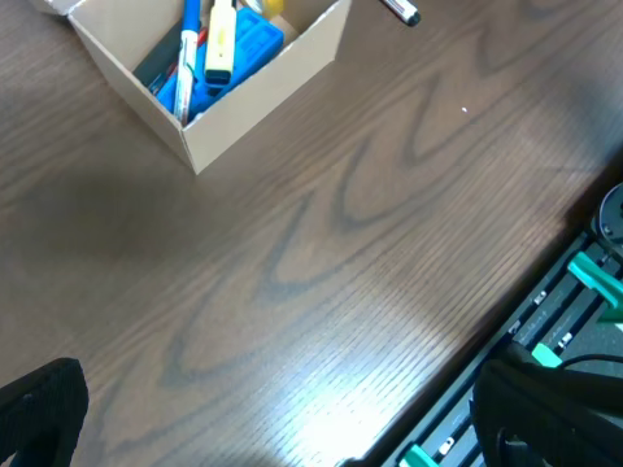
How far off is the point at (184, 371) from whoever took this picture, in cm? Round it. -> 36 centimeters.
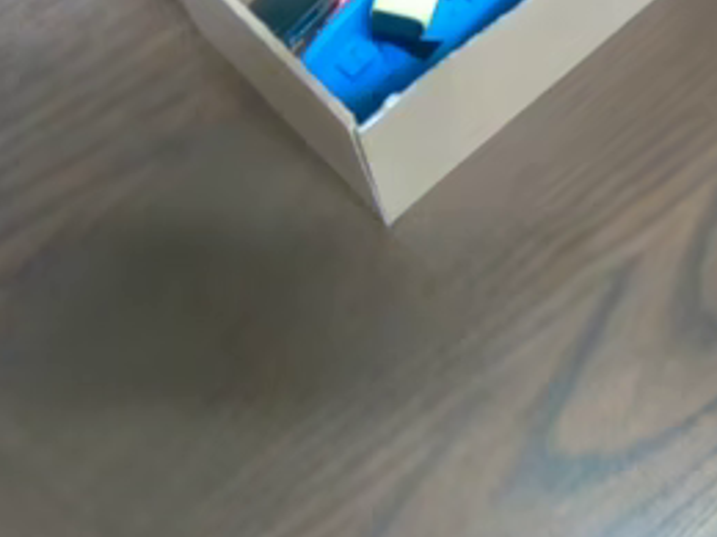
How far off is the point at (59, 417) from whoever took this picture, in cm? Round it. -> 41 centimeters.
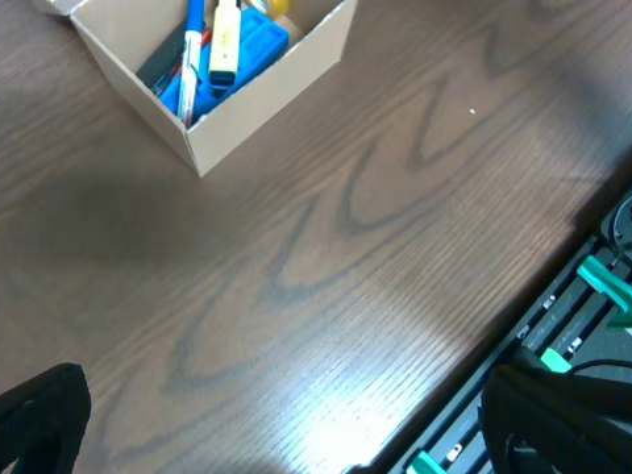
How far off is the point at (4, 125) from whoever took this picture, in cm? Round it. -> 38 centimeters.
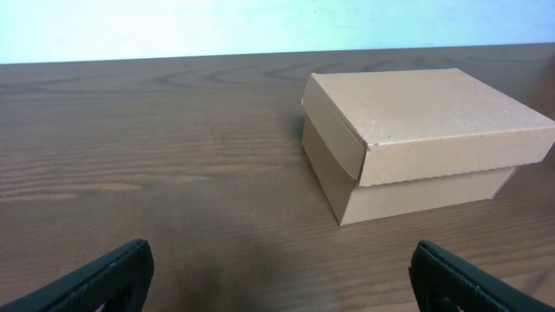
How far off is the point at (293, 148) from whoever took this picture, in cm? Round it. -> 37 centimeters.
